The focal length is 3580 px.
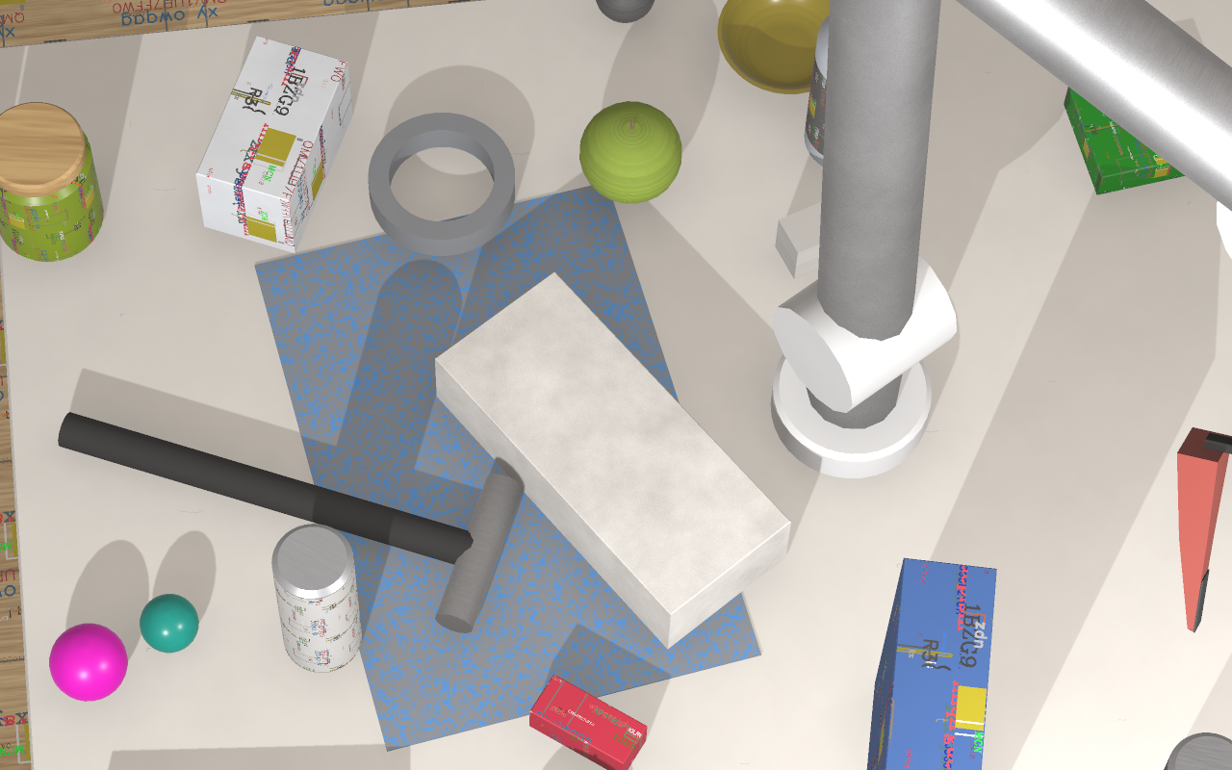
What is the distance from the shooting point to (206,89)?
8.622 feet

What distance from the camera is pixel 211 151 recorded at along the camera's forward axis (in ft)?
8.25

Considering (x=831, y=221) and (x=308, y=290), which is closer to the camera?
(x=831, y=221)

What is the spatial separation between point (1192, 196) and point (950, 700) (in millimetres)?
567

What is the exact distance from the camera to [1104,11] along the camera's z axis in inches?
78.35

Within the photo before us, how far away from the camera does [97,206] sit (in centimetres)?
254.3

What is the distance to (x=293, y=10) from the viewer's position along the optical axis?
3.48m

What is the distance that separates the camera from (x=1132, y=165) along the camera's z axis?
2.59 metres

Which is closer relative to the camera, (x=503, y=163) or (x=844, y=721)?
(x=844, y=721)

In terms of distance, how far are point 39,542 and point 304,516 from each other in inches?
7.22

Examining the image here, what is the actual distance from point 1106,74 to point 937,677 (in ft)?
1.36

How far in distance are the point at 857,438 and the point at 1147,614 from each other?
0.763 ft

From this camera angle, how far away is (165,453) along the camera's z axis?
8.083 feet

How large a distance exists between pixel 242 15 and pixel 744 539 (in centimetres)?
125.0

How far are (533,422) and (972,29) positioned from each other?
488 millimetres

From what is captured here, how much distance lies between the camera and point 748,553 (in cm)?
240.2

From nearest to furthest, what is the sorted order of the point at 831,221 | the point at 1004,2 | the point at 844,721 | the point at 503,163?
the point at 1004,2 → the point at 831,221 → the point at 844,721 → the point at 503,163

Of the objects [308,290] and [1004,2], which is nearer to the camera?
[1004,2]

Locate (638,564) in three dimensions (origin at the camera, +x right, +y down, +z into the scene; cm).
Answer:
(1.5, 12.0, 239.6)

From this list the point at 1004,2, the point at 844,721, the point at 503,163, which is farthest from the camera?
the point at 503,163

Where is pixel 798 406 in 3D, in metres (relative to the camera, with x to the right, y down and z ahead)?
(0.126, 0.015, 2.482)

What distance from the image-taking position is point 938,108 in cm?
263.4

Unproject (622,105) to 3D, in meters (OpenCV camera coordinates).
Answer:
(0.004, -0.200, 2.556)
